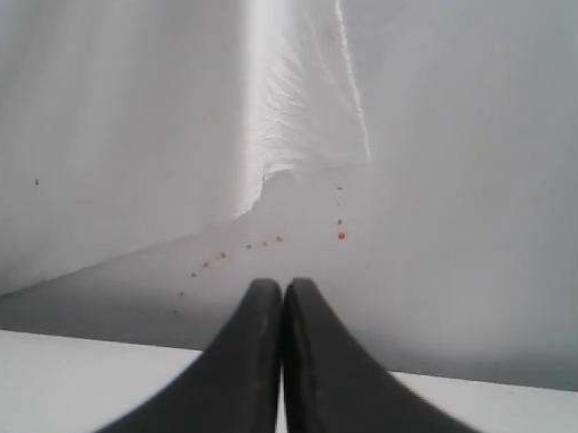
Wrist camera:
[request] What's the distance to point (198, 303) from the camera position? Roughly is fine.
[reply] Roughly 30 inches from the viewpoint.
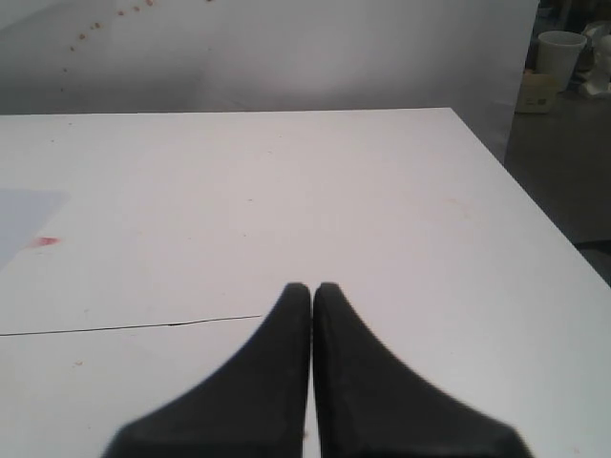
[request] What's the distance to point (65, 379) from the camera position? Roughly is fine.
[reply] Roughly 12 inches from the viewpoint.
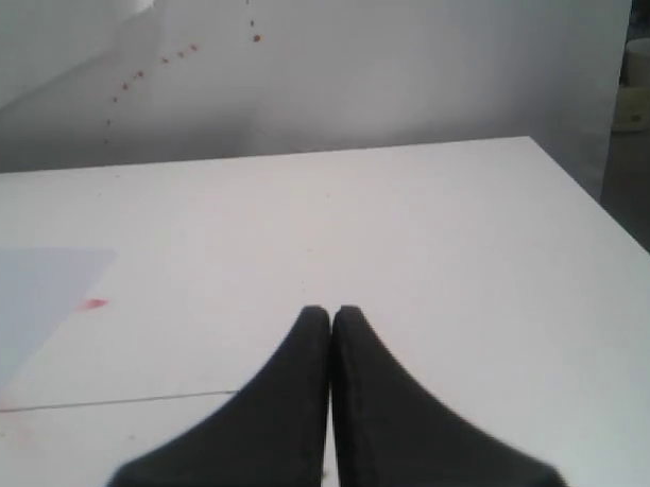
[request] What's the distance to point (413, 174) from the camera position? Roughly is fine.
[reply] Roughly 24 inches from the viewpoint.
